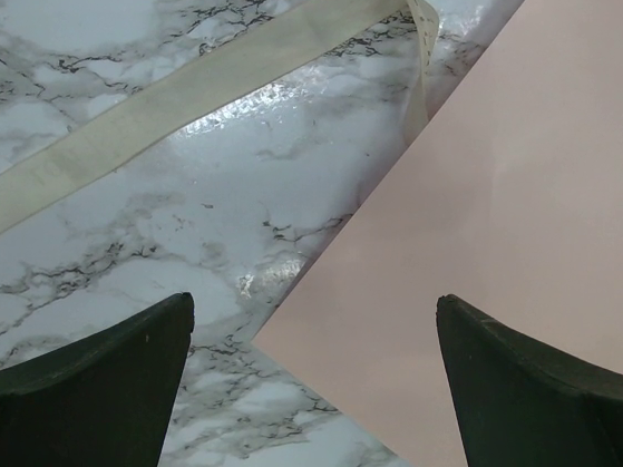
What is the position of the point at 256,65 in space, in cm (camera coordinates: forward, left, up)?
(22.3, 2.7, 8.4)

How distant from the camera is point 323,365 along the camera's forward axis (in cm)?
26.7

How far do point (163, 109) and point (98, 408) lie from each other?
6.82 inches

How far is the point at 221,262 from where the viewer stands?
251 millimetres

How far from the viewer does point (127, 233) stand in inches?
9.74

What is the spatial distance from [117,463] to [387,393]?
203 mm

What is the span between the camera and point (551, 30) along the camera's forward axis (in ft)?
0.67

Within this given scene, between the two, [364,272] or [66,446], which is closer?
[66,446]

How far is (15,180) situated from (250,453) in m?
0.22

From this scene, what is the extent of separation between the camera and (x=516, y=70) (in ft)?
0.68

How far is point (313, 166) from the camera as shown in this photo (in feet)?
0.77

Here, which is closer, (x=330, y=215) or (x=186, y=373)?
(x=330, y=215)

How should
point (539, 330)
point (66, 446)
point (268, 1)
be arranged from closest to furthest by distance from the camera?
point (66, 446), point (268, 1), point (539, 330)

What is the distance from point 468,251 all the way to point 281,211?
109 mm

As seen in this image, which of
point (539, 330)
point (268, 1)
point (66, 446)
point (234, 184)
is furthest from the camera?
point (539, 330)

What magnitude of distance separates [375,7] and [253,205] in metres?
0.12

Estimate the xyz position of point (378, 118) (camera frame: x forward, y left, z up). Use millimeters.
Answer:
(229, -35, 60)

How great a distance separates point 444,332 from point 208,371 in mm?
177

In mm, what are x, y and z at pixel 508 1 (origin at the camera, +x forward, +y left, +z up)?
(212, -97, 114)

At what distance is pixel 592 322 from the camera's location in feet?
0.84

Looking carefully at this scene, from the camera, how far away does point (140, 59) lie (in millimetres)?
223

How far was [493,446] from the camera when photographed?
0.318 ft

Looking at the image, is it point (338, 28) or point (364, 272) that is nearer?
point (338, 28)
